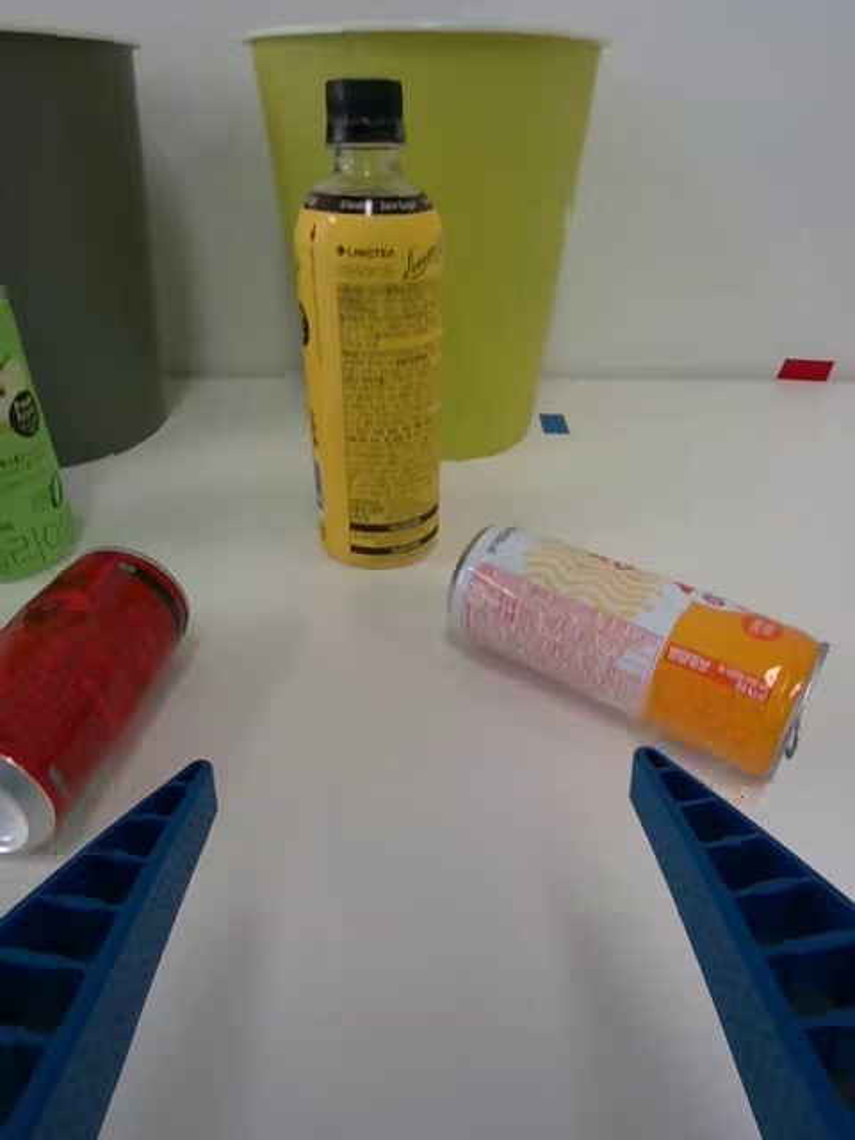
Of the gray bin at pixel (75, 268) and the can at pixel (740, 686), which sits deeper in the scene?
The gray bin
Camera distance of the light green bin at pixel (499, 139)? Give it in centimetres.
35.4 cm
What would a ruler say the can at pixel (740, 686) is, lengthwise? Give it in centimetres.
13.1 cm
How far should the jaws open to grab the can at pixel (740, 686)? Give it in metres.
0.051 m
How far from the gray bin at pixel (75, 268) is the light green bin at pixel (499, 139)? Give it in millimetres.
251 mm
